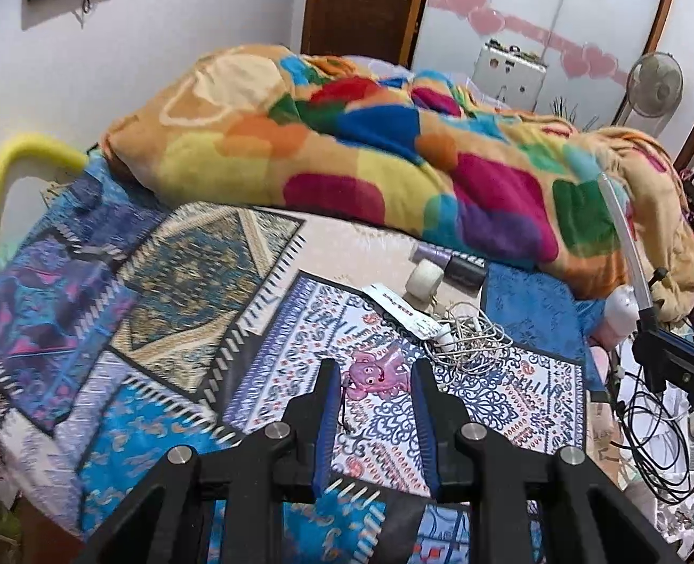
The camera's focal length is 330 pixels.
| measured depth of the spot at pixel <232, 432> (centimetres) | 23 |
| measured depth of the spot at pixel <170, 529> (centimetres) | 4 |
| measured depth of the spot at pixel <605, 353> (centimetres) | 38 |
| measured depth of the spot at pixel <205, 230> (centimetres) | 38 |
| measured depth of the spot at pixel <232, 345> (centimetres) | 28 |
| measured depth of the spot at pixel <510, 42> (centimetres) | 137 |
